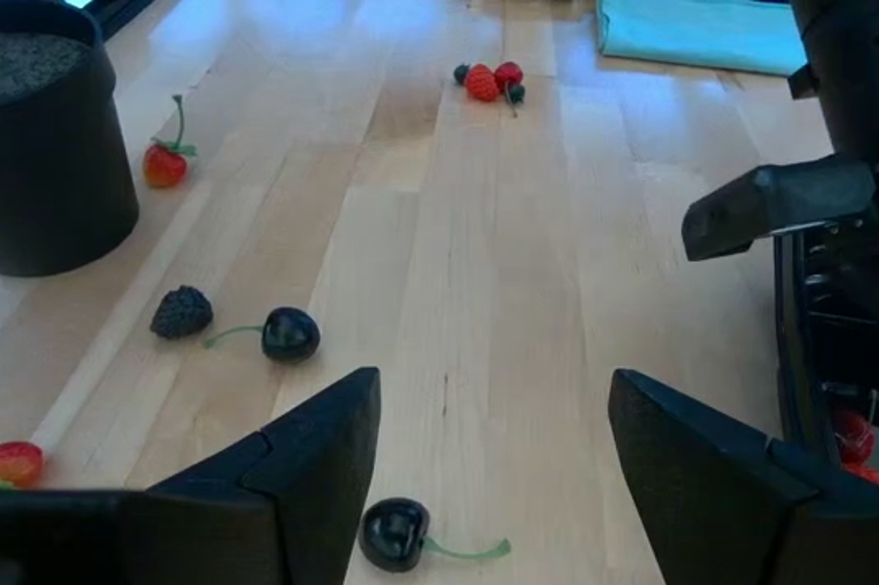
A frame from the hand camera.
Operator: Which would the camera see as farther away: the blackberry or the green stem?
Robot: blackberry
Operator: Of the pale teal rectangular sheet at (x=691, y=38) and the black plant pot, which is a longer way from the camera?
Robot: pale teal rectangular sheet
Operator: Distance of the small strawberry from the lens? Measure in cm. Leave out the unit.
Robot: 31.3
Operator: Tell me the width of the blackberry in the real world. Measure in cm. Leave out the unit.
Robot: 2.7
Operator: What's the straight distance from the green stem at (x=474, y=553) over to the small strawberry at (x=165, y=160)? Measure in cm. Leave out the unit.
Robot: 27.8
